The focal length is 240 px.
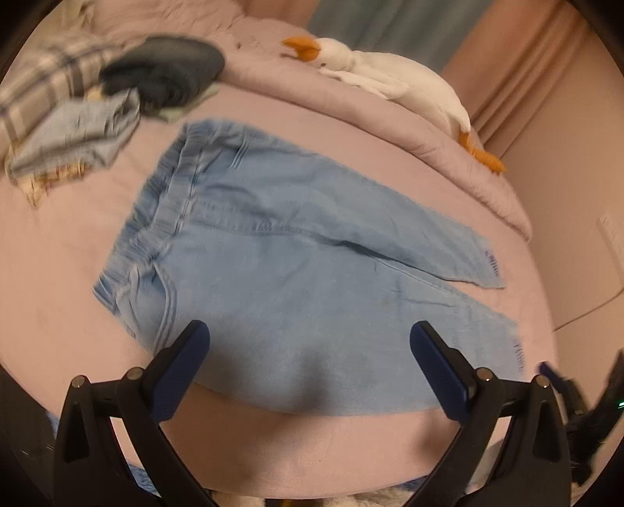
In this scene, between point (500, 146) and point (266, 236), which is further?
point (500, 146)

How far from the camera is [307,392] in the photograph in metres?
0.182

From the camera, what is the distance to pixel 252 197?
0.262 metres

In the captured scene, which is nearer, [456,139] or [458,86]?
[456,139]

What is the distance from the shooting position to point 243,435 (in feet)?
0.472

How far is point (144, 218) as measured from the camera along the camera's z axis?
189 mm

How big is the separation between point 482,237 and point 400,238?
360 mm

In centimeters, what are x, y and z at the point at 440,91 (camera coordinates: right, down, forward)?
(43.3, -56.5, 59.9)

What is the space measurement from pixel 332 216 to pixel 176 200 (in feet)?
0.601

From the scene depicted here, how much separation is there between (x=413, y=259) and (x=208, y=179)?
295 millimetres

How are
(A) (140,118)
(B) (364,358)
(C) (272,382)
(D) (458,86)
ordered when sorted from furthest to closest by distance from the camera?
(D) (458,86) > (A) (140,118) > (B) (364,358) > (C) (272,382)

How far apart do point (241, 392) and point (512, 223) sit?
100.0cm

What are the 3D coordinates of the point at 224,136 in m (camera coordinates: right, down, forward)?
(-0.115, -0.151, 0.264)

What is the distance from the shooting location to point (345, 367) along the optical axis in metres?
0.207

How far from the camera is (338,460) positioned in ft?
0.509

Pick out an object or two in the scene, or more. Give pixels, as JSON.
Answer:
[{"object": "wall", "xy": [577, 218]}, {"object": "pale blue garment", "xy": [78, 133]}]

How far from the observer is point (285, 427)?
160 mm

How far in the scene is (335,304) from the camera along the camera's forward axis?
23.9cm
